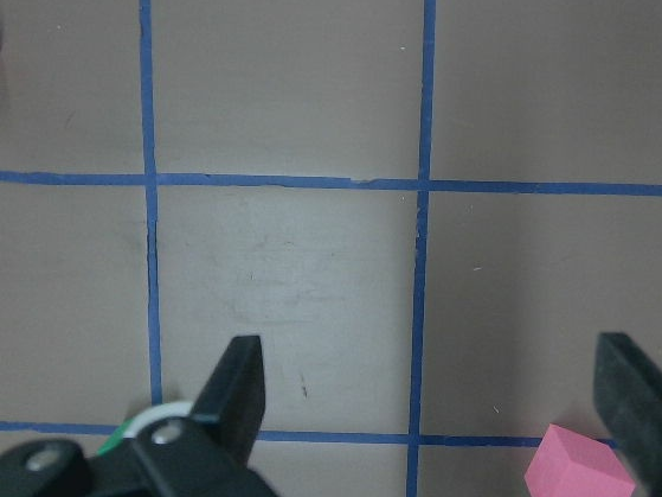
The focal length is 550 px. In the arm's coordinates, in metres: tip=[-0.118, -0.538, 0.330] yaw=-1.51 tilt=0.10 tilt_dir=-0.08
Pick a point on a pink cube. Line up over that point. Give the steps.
Pink cube: at (572, 465)
Going straight down, the gripper lands at: (405, 214)
Gap right in the picture: about 0.132 m
Gap up in the picture: about -0.200 m
Picture right, in the arm's axes = (cos(yaw), sin(yaw)) = (cos(-1.51), sin(-1.51)) = (0.061, -0.998)
Picture up, in the arm's axes = (-sin(yaw), cos(yaw)) = (0.998, 0.061)
Move = gap right * picture right + gap up * picture up = 0.132 * (0.061, -0.998) + (-0.200) * (0.998, 0.061) = (-0.192, -0.144) m
Goal = tip + move = (-0.118, -0.538) + (-0.192, -0.144) = (-0.310, -0.682) m
Distance to move = sqrt((-0.192)^2 + (-0.144)^2) = 0.240 m
Lined up before moving (within 0.02 m)? 0.240 >= 0.02, so no
